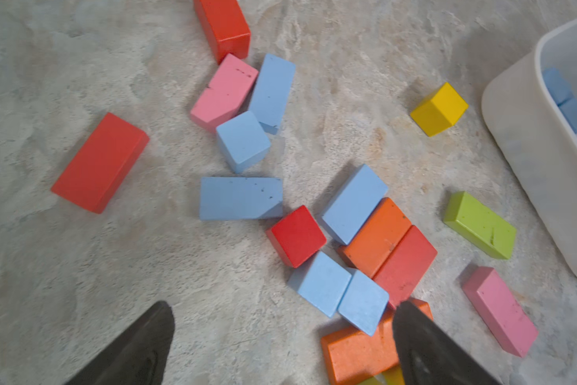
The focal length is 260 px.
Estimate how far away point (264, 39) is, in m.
0.240
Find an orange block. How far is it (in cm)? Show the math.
Pixel: (364, 254)
Edges: (363, 226), (391, 251)
Apparent size = √((391 - 363)² + (251 - 226)²) = 38 px
True size ≈ 2.8 cm
Depth = focal length · true size / apparent size = 260 · 2.8 / 38 = 19.2 cm
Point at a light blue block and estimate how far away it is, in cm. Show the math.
Pixel: (231, 197)
Edges: (200, 198), (282, 198)
Apparent size = 282 - 200 = 82 px
True size ≈ 5.8 cm
Depth = focal length · true size / apparent size = 260 · 5.8 / 82 = 18.4 cm
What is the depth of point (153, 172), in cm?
19.2
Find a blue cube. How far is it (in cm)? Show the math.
Pixel: (320, 279)
Edges: (308, 300), (336, 263)
Apparent size = √((336 - 308)² + (300 - 263)²) = 46 px
True size ≈ 2.9 cm
Depth = focal length · true size / apparent size = 260 · 2.9 / 46 = 16.4 cm
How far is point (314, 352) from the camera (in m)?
0.186
